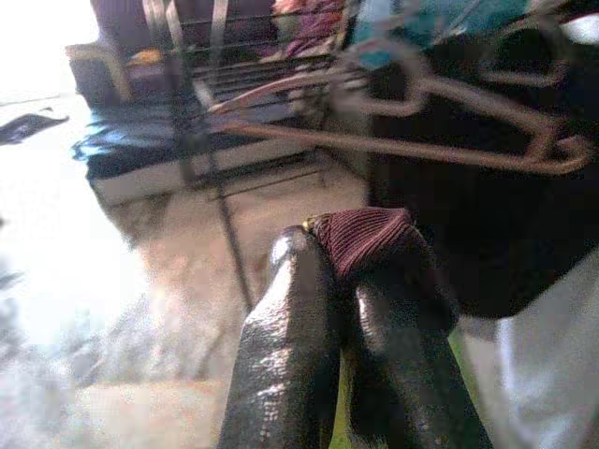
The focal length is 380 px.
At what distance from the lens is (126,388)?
837 mm

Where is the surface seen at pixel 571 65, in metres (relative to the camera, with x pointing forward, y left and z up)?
(0.364, -0.258, 0.154)

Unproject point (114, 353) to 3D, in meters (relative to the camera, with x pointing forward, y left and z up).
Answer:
(0.903, 0.450, -0.306)

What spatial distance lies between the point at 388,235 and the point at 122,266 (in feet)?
3.946

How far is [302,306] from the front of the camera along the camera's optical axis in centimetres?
6.3

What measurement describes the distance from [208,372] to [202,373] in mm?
13

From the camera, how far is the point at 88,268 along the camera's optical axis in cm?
112.3

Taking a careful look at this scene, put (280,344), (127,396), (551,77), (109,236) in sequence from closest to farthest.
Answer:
(280,344), (551,77), (127,396), (109,236)

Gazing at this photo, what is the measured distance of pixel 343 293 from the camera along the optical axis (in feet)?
0.233

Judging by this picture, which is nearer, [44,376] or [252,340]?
[252,340]

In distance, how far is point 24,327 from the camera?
0.959m

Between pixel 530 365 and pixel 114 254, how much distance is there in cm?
110.9

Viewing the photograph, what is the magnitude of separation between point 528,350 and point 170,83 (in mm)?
1022

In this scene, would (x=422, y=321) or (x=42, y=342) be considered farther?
(x=42, y=342)

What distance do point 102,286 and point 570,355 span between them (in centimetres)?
108.3

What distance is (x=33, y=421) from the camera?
78.7 cm

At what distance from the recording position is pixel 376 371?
0.059 metres

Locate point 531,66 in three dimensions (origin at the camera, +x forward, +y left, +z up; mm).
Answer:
(379, -228, 159)

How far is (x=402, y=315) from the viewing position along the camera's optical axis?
64mm

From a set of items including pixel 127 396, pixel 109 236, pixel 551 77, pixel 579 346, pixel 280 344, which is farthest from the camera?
pixel 109 236

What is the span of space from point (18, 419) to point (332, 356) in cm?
101.9

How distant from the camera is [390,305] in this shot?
0.066 metres

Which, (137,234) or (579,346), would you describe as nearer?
(579,346)
